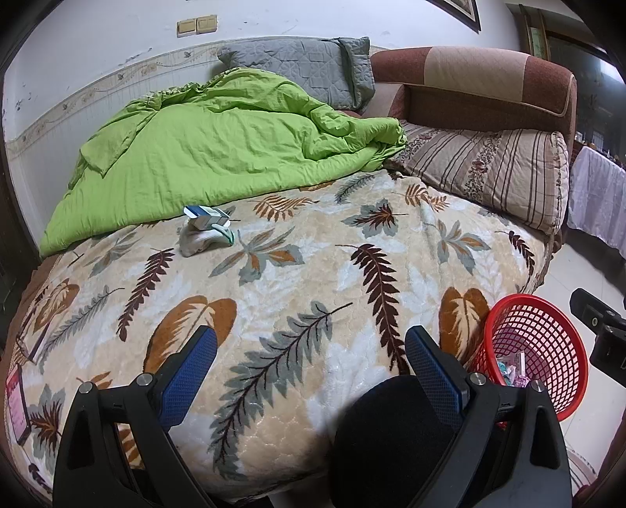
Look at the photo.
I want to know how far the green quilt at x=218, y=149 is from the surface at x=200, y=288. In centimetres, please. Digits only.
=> 48
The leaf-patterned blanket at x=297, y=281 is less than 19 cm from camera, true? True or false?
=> False
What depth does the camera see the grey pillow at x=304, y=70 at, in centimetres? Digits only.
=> 75
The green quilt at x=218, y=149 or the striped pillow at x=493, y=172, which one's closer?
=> striped pillow
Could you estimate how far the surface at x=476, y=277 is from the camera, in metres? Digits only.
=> 0.32
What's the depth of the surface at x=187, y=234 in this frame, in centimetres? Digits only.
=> 39
